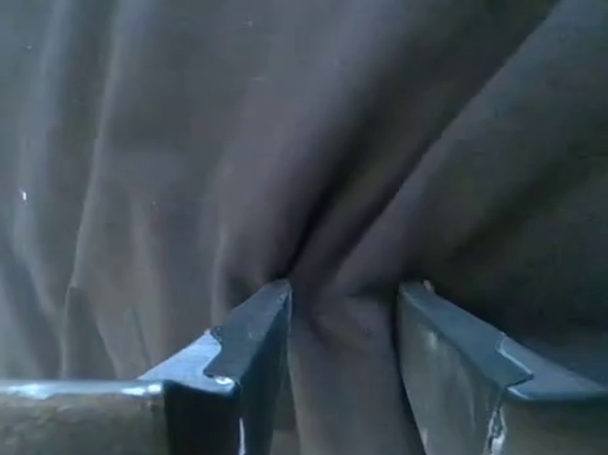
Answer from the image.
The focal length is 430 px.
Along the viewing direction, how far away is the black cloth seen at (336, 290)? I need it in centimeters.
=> Estimated at 11.1 cm.
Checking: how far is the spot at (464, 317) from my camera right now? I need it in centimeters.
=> Around 8.4 cm.
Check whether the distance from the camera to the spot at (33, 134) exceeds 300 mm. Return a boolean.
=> False
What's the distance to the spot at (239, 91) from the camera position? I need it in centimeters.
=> It's roughly 11.8 cm from the lens.
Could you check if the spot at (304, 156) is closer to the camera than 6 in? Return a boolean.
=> True
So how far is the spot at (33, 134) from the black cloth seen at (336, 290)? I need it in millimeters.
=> About 129 mm, straight-line.
